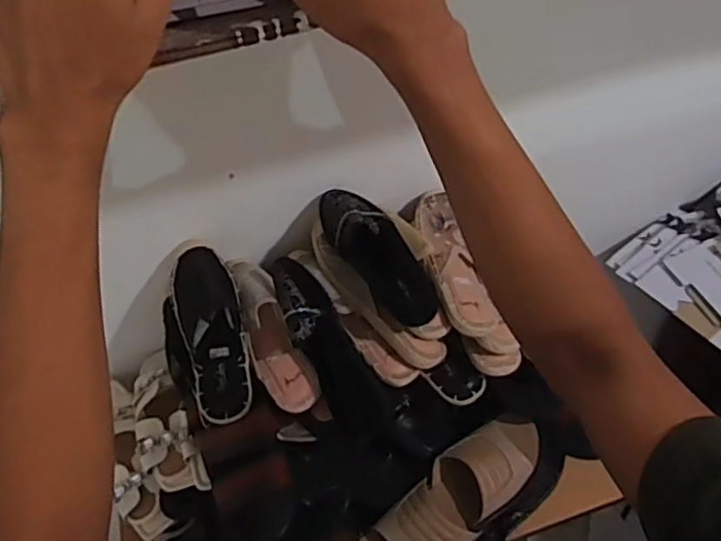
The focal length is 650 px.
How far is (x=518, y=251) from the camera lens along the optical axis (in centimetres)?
41.4

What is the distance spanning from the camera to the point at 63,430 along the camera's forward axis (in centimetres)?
34.8

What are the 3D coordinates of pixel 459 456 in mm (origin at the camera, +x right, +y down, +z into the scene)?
(133, 250, 871)

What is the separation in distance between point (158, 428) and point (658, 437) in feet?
2.402

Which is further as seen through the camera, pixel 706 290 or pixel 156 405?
pixel 706 290

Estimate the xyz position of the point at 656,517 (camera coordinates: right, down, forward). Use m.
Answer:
(0.166, 0.139, 0.363)

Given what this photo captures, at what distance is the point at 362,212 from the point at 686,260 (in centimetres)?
62.4

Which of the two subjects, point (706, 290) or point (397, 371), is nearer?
point (397, 371)

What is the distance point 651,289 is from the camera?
1.127 m

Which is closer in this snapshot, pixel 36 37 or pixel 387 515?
pixel 36 37

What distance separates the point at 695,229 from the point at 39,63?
1161 millimetres

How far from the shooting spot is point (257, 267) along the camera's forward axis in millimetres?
934

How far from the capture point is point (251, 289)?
0.874 metres

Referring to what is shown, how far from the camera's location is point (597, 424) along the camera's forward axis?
1.349ft

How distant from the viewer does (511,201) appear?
0.405 meters

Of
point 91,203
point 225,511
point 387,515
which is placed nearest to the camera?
point 91,203

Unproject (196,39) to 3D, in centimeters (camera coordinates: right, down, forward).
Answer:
(-9.5, -13.5, 37.8)

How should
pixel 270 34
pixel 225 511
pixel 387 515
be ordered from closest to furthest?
pixel 270 34 → pixel 225 511 → pixel 387 515

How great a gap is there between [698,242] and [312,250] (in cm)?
70.5

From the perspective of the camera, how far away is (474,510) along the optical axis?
33.39 inches

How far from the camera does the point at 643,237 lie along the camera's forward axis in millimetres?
1229

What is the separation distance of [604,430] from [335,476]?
553mm

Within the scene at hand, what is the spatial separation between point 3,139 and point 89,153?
0.040m
